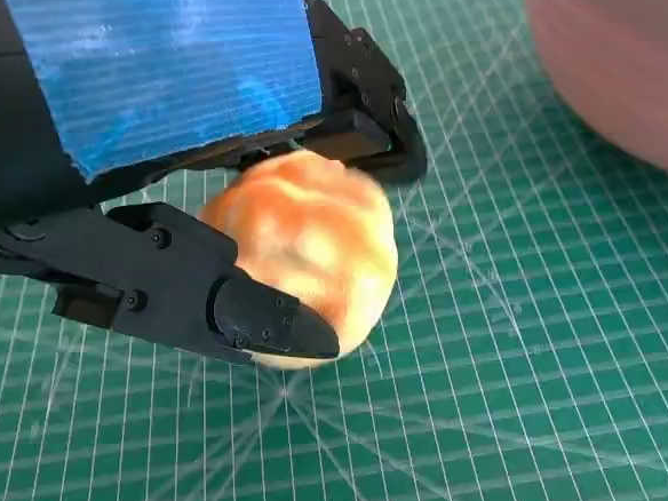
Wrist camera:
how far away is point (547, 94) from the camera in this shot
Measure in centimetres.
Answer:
23.0 centimetres.
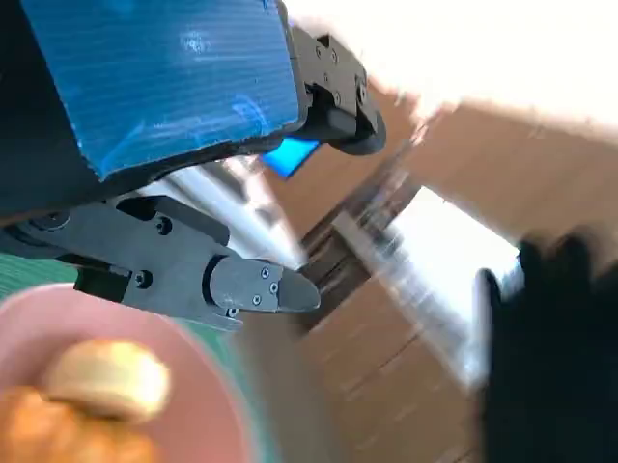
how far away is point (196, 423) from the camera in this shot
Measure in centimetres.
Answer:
31.2 centimetres.
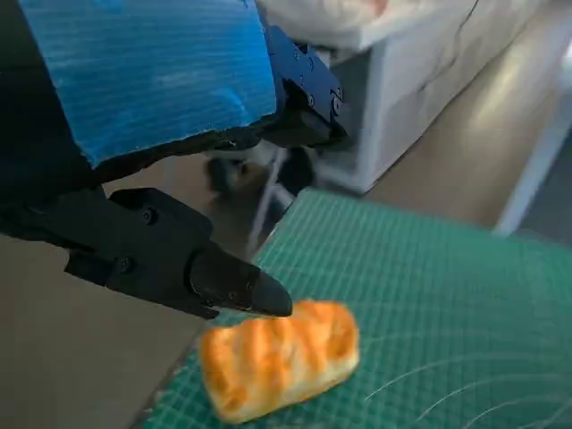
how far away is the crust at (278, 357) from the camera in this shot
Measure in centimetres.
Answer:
20.2 centimetres.
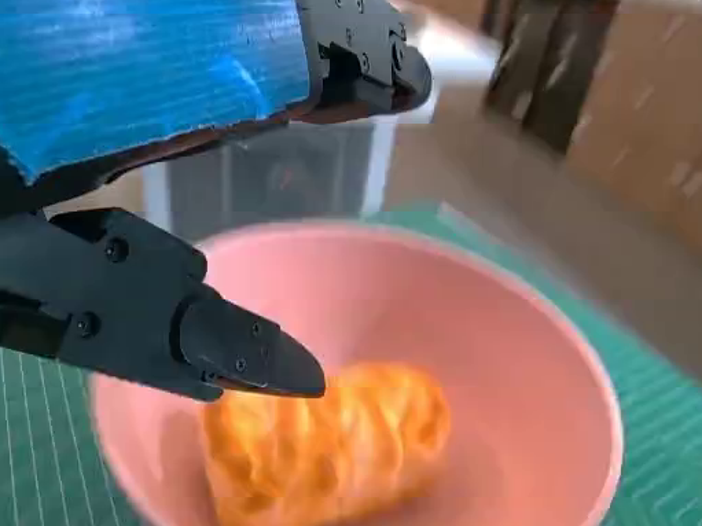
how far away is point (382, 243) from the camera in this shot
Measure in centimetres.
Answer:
29.9 centimetres.
